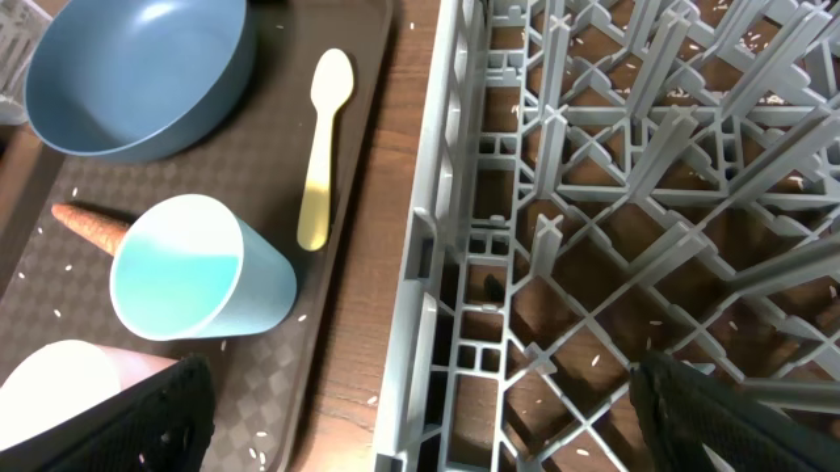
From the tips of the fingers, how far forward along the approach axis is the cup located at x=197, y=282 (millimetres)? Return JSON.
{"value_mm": 152}
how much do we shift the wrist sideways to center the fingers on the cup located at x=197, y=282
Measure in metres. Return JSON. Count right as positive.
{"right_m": -0.135}
